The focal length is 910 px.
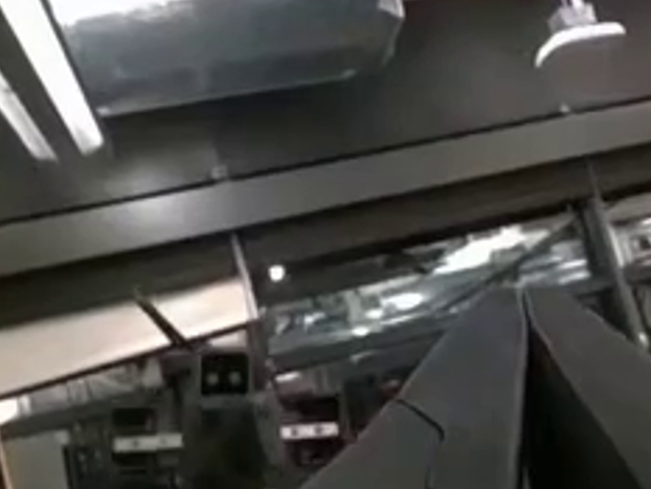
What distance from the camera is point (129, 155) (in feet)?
12.443

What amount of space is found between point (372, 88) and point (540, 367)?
3.930m

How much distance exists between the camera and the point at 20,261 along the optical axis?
3.674 meters

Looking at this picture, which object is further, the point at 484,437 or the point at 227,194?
the point at 227,194

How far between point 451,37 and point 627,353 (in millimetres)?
4101

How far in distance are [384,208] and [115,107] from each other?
1184mm

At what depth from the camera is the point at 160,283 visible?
3.799m

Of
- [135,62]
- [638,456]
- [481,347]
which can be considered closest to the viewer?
[638,456]

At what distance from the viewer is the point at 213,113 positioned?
3.855 metres

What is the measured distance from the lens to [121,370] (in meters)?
3.765

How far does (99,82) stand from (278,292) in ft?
3.670

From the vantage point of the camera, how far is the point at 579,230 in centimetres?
406.6

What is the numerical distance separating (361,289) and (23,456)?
1.459 m

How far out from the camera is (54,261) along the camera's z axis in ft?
12.095

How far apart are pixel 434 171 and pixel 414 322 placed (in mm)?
659

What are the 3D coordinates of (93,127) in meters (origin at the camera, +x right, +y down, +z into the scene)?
(-0.619, -0.324, 2.540)

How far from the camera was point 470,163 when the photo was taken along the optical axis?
3.946 metres

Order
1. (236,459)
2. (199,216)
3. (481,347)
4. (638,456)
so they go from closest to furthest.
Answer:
(638,456) < (481,347) < (236,459) < (199,216)

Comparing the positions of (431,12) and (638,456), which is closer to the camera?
(638,456)

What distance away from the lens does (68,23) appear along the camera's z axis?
9.384 ft

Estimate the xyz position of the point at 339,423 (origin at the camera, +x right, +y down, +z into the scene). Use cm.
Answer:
(1.5, 14.6, 76.6)

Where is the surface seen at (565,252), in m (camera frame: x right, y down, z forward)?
(1.101, 0.038, 4.053)

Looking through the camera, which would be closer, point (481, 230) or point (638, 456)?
point (638, 456)
